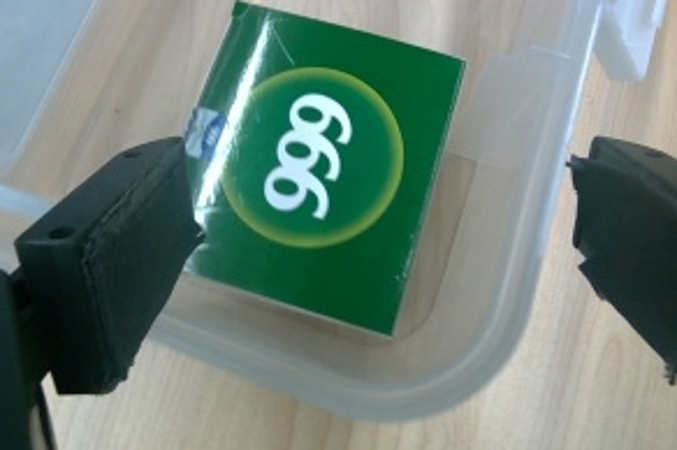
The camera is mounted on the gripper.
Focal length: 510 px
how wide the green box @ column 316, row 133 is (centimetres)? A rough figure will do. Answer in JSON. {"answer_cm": 7}
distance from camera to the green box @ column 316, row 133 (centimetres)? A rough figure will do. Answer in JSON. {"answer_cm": 15}
